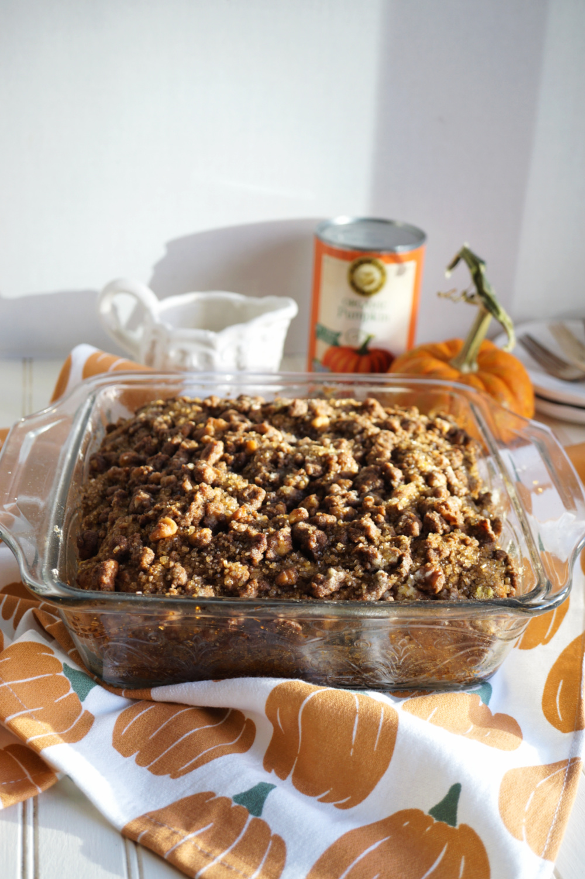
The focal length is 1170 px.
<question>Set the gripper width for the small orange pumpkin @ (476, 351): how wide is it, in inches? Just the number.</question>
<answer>4.5</answer>
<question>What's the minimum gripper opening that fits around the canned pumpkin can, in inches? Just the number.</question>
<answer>2.8</answer>
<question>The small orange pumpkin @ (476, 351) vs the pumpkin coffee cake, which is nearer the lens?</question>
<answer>pumpkin coffee cake</answer>
